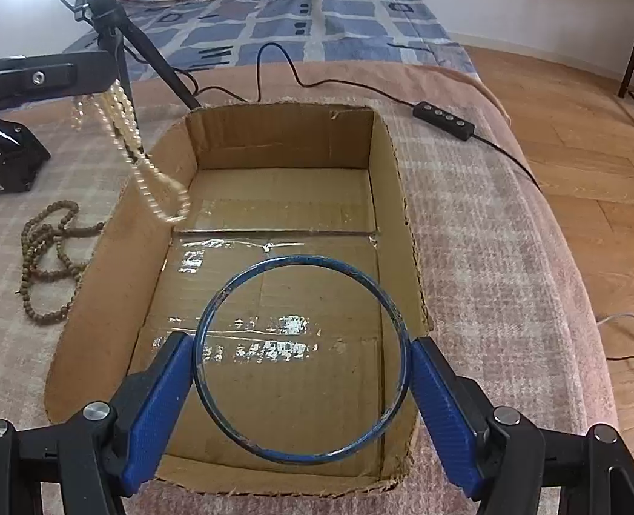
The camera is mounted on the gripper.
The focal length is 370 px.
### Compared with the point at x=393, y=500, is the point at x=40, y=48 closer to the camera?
no

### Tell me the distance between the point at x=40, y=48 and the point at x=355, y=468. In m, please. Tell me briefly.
1.138 m

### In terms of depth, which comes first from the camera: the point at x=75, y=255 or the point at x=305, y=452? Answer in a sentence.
It's the point at x=305, y=452.

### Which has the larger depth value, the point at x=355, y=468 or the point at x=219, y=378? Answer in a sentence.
The point at x=219, y=378 lies farther out.

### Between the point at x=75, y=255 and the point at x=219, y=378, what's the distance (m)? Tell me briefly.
0.180 m

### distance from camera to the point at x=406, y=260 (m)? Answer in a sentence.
Its depth is about 0.196 m.

